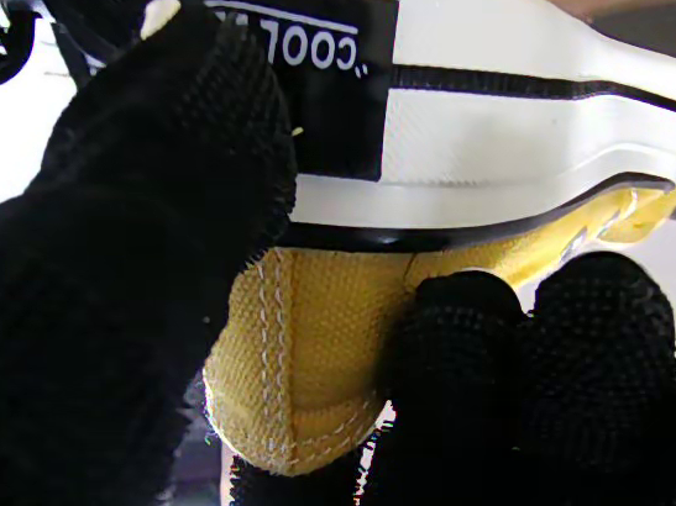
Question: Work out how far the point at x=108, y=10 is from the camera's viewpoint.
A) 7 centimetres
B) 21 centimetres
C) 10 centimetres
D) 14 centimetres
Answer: B

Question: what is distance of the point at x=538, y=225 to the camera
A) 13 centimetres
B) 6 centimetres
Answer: A

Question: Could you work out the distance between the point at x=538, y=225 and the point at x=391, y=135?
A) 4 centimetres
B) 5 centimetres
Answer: A

